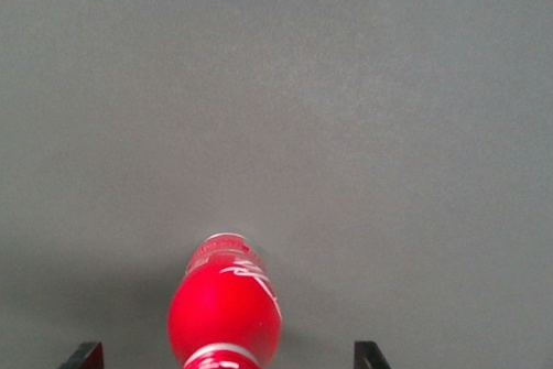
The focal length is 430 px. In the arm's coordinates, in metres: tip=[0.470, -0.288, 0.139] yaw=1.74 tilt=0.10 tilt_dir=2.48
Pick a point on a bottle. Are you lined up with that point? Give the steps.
Bottle: pixel (224, 362)
Where the gripper would land: (223, 349)
Error right in the picture ≈ 0.001 m
Error up in the picture ≈ 0.011 m, after correcting for the viewing angle (in raw pixels, the point is below the landing spot)
Picture right, in the arm's axes = (cos(yaw), sin(yaw)) = (cos(1.74), sin(1.74)) = (-0.168, 0.986)
Picture up, in the arm's axes = (-sin(yaw), cos(yaw)) = (-0.986, -0.168)
Move = error right · picture right + error up · picture up = 0.001 · (-0.168, 0.986) + 0.011 · (-0.986, -0.168) = (-0.011, -0.001) m
Goal = tip + move = (0.470, -0.288) + (-0.011, -0.001) = (0.459, -0.289) m
Distance to move = √((-0.011)² + (-0.001)²) = 0.011 m
Lined up (within 0.02 m)? 0.011 < 0.02, so yes
